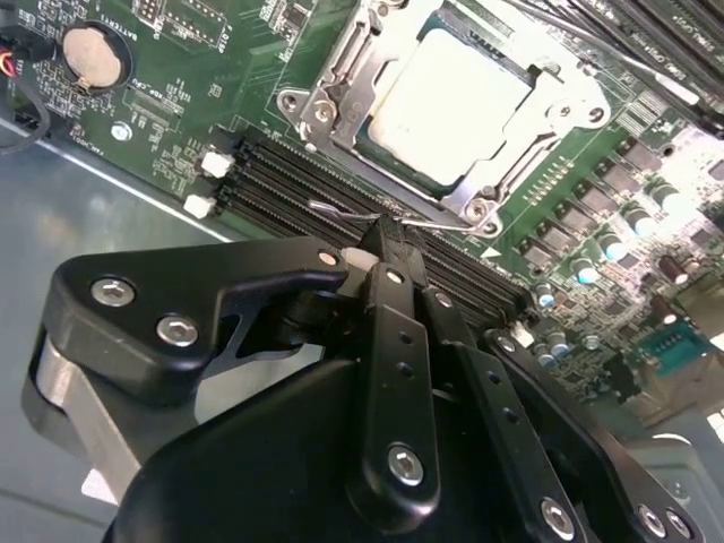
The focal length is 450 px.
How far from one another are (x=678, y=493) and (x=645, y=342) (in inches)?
2.75

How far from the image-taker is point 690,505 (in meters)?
0.165

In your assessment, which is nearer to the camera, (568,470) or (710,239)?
(568,470)

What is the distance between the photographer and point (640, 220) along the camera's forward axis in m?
0.169

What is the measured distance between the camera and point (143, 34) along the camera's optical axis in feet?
0.508

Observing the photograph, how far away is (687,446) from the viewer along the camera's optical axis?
0.187 meters

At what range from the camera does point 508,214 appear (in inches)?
7.18

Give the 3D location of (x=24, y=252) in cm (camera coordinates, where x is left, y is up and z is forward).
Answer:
(14.3, 0.7, 19.0)

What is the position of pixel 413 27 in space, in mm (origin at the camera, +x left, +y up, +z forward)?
(-17, 76, 140)

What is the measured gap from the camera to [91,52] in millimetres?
154

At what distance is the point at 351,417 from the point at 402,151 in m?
0.113

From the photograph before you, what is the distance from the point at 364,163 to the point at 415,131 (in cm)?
2.4

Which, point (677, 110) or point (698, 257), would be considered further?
point (698, 257)

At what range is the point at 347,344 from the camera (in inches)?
4.00

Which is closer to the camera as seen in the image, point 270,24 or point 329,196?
point 270,24

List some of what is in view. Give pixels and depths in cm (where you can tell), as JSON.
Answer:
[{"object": "thin wire locking lever", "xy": [339, 214]}, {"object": "cpu cover", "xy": [341, 62], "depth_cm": 14.9}]

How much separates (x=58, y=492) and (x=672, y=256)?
0.225m

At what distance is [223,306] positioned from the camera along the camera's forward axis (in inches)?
3.25
